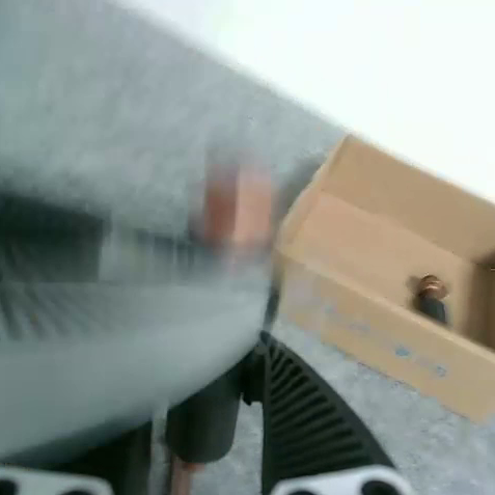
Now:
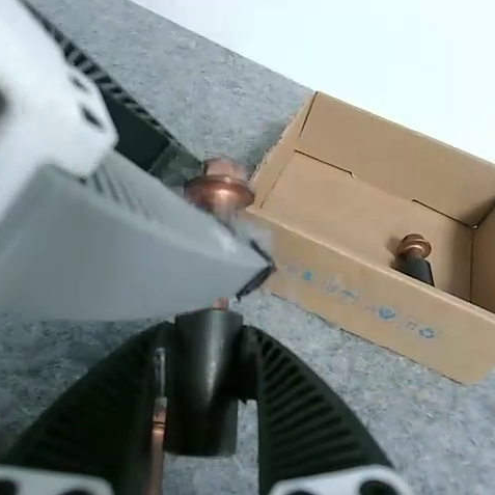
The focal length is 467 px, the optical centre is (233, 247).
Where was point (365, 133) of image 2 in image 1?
[391, 177]
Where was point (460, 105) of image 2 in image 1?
[484, 152]
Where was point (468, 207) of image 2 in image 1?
[487, 251]
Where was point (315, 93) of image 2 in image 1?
[346, 138]
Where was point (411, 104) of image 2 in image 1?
[437, 148]
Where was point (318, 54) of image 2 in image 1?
[349, 98]
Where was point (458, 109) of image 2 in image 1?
[482, 155]
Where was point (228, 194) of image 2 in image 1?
moved
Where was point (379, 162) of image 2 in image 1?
[403, 204]
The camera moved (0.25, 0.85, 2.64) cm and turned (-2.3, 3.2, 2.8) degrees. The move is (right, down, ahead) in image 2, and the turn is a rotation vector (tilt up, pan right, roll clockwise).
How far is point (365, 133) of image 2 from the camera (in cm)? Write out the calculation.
In image 1: (391, 177)
Lens distortion: small
Corrected for the turn = (391, 177) rotated by (2.3, -3.2, -2.8) degrees = (359, 152)
Disparity in y = 152 - 133 = 19 px
Pixels from centre = 152 - 247 = -95 px
Depth = (focal length × move down - pixels from centre × move ahead) / disparity = (467 × 0.85 - (-95) × 2.64) / 19 = (396.95 - (-250.8)) / 19 = 647.75 / 19 = 34.1 cm
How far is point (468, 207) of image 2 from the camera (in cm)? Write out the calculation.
In image 1: (487, 251)
Lens distortion: small
Corrected for the turn = (487, 251) rotated by (2.3, -3.2, -2.8) degrees = (454, 221)
Disparity in x = 454 - 468 = -14 px
Pixels from centre = 454 - 233 = 221 px
Depth = (focal length × move right - pixels from centre × move ahead) / disparity = (467 × 0.25 - 221 × 2.64) / (-14) = (116.75 - 583.44) / (-14) = -466.69 / (-14) = 33.3 cm
